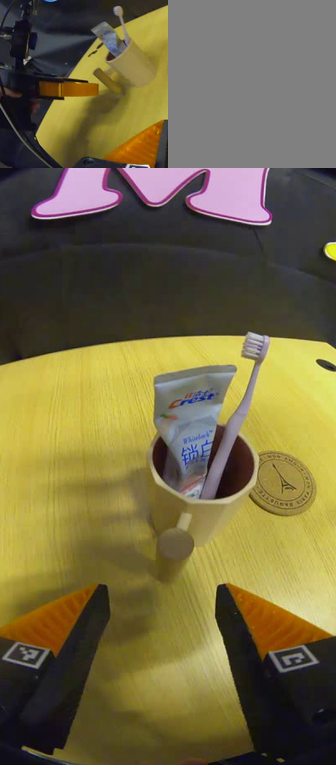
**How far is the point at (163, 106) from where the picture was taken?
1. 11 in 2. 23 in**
1

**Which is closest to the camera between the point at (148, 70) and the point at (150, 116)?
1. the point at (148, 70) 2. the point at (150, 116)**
2

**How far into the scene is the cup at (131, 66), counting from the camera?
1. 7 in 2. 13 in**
2

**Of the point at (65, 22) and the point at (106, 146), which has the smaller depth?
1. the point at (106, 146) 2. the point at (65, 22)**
1

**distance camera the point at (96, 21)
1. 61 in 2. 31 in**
2

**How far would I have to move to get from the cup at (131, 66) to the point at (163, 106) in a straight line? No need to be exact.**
4 in

